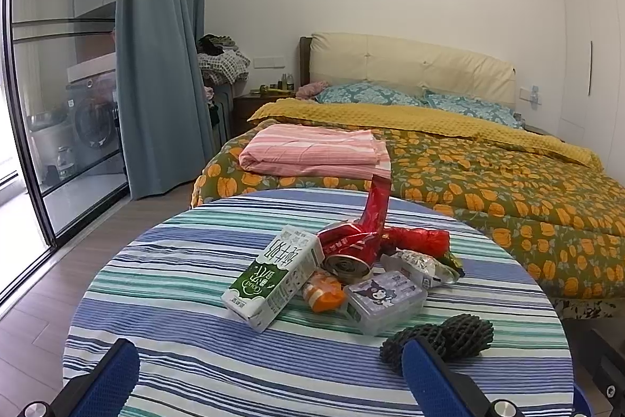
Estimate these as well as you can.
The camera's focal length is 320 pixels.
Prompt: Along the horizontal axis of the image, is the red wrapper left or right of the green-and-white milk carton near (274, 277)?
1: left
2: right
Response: 2: right

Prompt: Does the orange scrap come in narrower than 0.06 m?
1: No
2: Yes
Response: 2: Yes

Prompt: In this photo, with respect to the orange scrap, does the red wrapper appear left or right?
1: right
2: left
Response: 1: right

